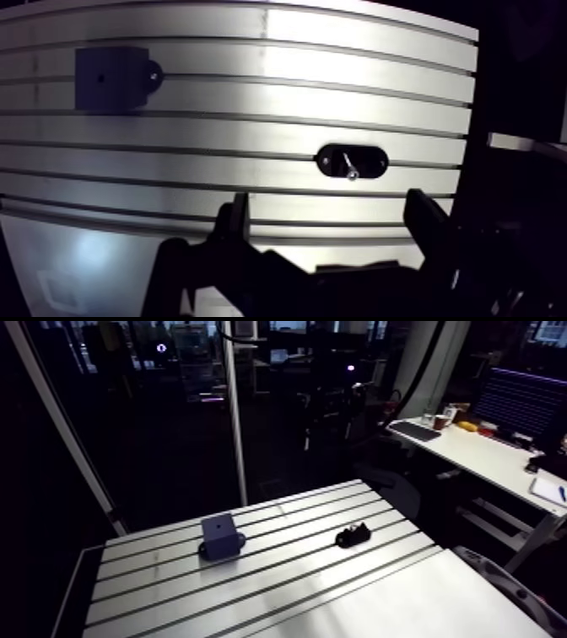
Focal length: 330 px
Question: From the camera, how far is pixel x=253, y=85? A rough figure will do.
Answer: 0.41 m.

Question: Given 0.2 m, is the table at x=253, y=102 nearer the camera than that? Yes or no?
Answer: No.

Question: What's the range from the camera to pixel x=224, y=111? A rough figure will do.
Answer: 0.42 m.

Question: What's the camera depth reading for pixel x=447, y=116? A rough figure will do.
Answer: 0.43 m.

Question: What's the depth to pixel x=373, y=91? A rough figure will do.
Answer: 0.42 m.

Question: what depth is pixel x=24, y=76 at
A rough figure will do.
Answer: 0.38 m.

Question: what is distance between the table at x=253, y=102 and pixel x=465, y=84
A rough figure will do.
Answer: 0.32 m.

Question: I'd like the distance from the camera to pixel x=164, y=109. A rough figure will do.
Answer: 0.41 m.

